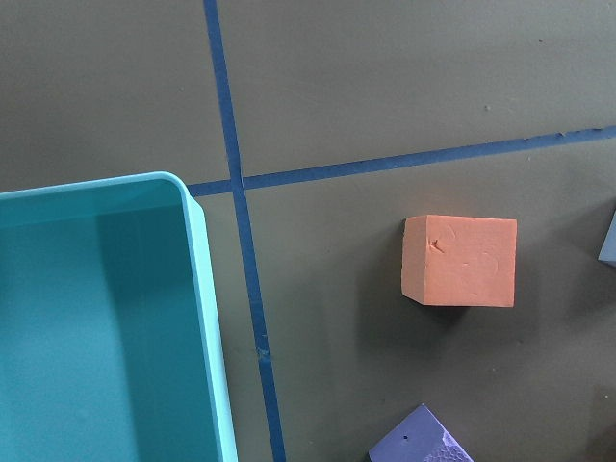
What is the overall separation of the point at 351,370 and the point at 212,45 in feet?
0.906

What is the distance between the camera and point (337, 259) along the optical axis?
13.94 inches

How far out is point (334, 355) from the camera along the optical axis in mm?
355

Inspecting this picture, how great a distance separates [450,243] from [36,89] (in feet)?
1.067

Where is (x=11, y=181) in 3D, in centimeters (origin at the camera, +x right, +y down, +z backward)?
(-22.4, -3.9, -33.6)

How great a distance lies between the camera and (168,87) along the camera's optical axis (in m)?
0.344

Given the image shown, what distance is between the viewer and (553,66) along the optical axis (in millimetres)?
365

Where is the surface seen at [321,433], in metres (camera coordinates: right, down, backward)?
(0.011, 0.158, -0.354)

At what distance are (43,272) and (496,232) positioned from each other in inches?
12.98

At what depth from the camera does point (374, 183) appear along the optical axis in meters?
0.355

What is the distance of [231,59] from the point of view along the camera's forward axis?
34.7 cm

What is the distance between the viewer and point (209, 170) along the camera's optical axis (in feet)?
1.136

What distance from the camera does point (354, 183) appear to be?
1.163ft

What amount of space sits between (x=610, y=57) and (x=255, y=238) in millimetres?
328

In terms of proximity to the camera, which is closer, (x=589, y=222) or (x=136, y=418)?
(x=136, y=418)

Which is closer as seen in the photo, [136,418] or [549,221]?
[136,418]

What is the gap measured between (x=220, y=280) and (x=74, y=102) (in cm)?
17.5

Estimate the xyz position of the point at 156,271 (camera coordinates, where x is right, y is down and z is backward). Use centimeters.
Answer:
(-11.7, 2.9, -34.3)

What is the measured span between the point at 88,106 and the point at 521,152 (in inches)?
13.48

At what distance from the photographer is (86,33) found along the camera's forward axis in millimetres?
339
